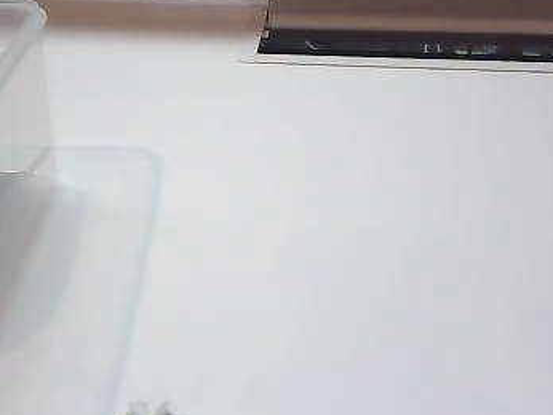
Q: Please report the distance between the lens and the surface at (477,190). (in cm) Answer in a sentence.
A: The depth is 40.5 cm.
Q: Which one is closer up, the surface at (464,291) or the surface at (91,96)? Tell me briefly.
A: Should be the surface at (464,291).
Q: Quick one: the surface at (230,412) or the surface at (544,149), which is farther out from the camera? Answer in a sentence.
A: It would be the surface at (544,149).
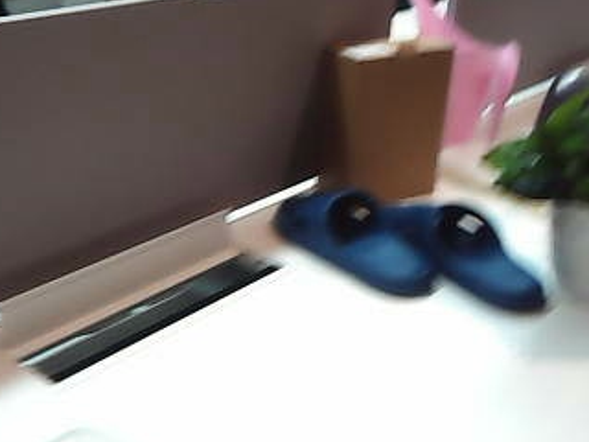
Q: Please report the distance between the lens and the surface at (242,284). (in cm) Answer in a sentence.
A: The depth is 103.1 cm.
Q: Which one is closer up, the surface at (48,428) or the surface at (115,284)? Tell me briefly.
A: Should be the surface at (48,428).
Q: Quick one: the surface at (21,284) or the surface at (277,80), which is farther out from the camera? Answer in a sentence.
A: It would be the surface at (277,80).
